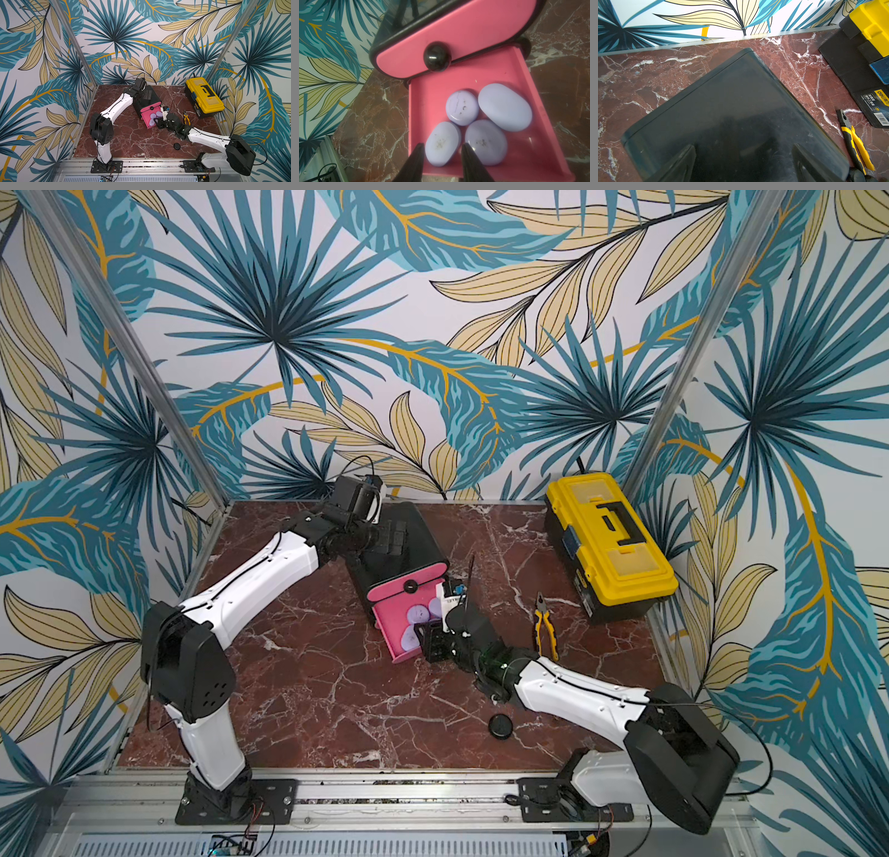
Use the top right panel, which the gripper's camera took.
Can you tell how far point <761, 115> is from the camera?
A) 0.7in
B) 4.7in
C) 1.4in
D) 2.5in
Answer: B) 4.7in
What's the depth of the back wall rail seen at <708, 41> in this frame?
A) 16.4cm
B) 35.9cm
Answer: B) 35.9cm
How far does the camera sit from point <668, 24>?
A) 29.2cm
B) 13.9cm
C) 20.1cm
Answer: A) 29.2cm
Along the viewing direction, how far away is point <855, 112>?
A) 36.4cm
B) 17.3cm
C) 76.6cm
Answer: A) 36.4cm
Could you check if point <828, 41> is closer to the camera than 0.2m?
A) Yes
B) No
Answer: B) No
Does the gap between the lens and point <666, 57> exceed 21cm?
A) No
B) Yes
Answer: B) Yes
